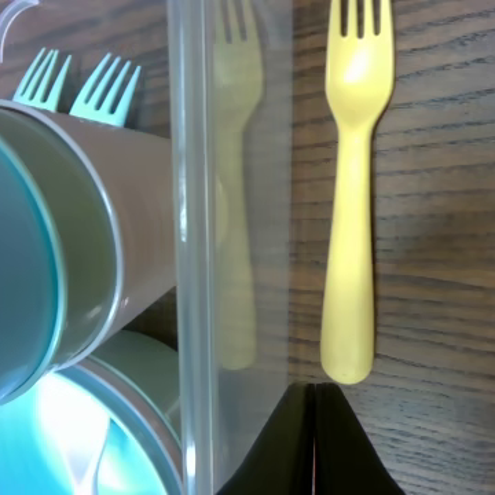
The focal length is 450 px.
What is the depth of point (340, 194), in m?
0.18
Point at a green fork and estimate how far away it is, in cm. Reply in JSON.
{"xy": [37, 94], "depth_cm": 20.1}
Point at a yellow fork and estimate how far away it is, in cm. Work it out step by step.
Pixel: (358, 54)
Edge pixels: (355, 383), (360, 36)
Apparent span = √((360 − 355)² + (383 − 36)²) = 347 px
True span ≈ 13.9 cm
Distance from the camera = focal length × true span ÷ apparent span = 450 × 13.9 ÷ 347 = 18.0 cm
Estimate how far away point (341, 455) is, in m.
0.06
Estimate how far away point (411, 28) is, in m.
0.16
